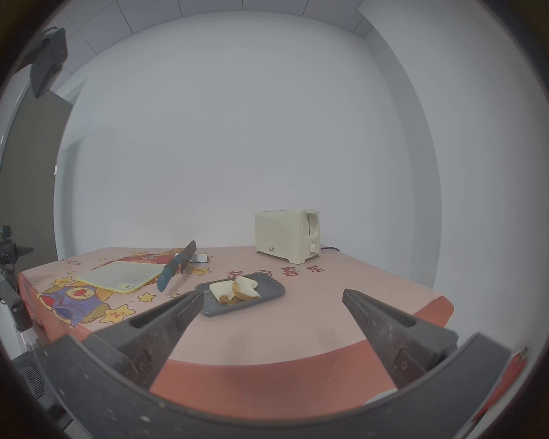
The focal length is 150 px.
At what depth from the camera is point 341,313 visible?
7.64 inches

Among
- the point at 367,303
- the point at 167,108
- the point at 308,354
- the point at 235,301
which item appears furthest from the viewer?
the point at 167,108

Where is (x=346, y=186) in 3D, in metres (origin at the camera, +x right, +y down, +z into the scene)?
(0.414, -0.191, 0.795)

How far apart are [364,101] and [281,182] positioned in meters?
0.967

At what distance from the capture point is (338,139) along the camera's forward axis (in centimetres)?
78.8

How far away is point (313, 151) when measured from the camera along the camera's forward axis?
0.765 m

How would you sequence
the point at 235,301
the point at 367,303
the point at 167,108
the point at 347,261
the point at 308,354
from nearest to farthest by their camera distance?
the point at 367,303, the point at 308,354, the point at 235,301, the point at 347,261, the point at 167,108

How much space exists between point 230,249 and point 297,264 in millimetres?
351

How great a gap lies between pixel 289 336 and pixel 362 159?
0.999 meters

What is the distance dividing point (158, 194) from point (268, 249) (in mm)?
644

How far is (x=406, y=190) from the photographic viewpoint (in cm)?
85.1

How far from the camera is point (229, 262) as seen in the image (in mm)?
482

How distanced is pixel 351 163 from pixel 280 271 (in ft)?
2.546

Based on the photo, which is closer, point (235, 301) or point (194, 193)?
point (235, 301)

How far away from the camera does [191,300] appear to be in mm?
77

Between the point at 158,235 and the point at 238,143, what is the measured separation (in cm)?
63.8

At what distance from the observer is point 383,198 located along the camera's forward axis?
2.751 ft

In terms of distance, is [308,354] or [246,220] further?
[246,220]

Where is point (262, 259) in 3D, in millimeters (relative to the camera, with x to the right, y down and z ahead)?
(-44, 140, 518)

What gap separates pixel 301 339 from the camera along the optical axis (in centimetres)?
15.2

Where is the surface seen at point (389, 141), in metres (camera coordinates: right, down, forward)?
(0.858, -0.588, 0.852)

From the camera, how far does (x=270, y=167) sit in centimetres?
73.5
